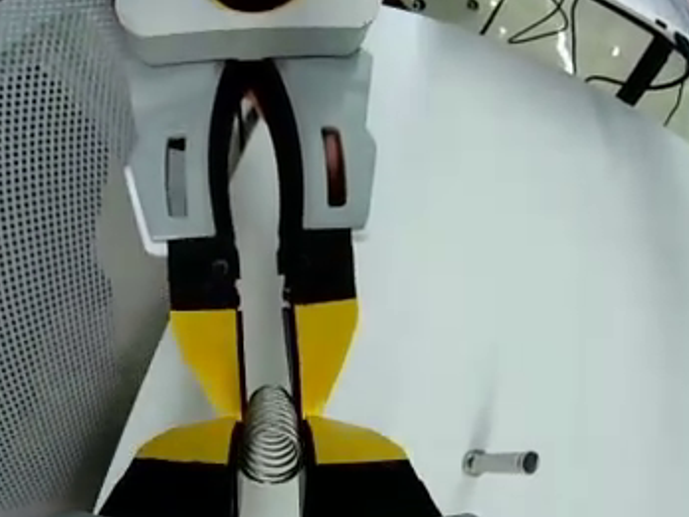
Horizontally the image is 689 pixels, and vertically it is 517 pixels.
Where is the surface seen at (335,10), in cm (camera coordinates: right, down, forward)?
(0.0, -6.9, 10.3)

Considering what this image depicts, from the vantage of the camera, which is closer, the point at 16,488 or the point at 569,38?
the point at 16,488

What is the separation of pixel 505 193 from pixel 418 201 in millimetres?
78

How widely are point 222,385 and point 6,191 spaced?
12.7cm

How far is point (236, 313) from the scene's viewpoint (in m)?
0.129

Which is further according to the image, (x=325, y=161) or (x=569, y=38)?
(x=569, y=38)

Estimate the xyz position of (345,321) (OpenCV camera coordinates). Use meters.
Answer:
(0.001, 0.021, 0.137)

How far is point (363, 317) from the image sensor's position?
0.246 metres

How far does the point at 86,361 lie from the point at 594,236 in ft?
1.248

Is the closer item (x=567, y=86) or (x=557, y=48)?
(x=567, y=86)

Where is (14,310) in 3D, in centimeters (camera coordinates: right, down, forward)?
(-14.9, 2.6, 14.8)

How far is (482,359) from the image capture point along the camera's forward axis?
0.249m

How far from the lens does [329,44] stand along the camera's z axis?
12.0 cm

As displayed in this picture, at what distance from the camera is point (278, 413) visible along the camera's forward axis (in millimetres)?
118

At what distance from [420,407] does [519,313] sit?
0.095m

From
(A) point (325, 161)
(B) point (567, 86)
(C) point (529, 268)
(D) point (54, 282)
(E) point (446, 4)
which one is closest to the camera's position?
(A) point (325, 161)

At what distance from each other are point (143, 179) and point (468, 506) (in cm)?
23.7

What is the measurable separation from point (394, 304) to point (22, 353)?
0.208 meters

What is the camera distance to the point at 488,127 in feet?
1.114

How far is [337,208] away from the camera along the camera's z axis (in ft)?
0.443

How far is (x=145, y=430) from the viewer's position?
0.636ft

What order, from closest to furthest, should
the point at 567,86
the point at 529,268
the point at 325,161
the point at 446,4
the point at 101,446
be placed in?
the point at 325,161 → the point at 101,446 → the point at 529,268 → the point at 567,86 → the point at 446,4

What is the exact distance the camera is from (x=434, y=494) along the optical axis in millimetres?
209
